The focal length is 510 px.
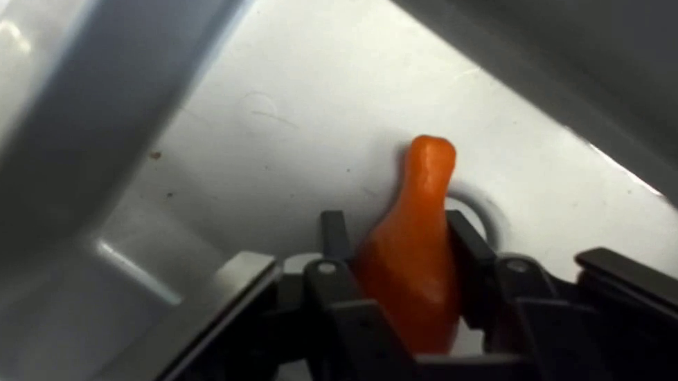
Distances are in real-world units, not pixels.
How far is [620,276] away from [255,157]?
112 mm

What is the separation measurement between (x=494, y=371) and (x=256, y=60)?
0.121 meters

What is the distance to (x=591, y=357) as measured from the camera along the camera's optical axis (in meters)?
0.090

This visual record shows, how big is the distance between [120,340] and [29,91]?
3.03 inches

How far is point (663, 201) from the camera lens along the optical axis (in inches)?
7.01

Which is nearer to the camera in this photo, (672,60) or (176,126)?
(672,60)

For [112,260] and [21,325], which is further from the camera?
[112,260]

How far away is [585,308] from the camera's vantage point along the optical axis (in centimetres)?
12.1

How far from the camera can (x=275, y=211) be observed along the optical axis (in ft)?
0.578

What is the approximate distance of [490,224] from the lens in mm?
178

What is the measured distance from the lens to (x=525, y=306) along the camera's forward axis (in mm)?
104

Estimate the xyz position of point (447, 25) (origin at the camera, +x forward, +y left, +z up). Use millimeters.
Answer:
(170, -36, 55)

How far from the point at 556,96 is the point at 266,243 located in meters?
0.110

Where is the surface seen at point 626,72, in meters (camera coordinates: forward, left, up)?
(0.154, -0.084, 0.035)

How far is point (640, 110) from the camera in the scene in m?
0.166

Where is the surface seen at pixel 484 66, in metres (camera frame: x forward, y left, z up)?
(0.171, -0.048, 0.041)

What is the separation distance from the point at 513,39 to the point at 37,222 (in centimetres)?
15.8

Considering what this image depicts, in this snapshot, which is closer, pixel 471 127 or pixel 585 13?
pixel 585 13

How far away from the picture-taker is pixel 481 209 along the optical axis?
177mm

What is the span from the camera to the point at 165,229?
0.175 metres

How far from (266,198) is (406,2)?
0.264 feet
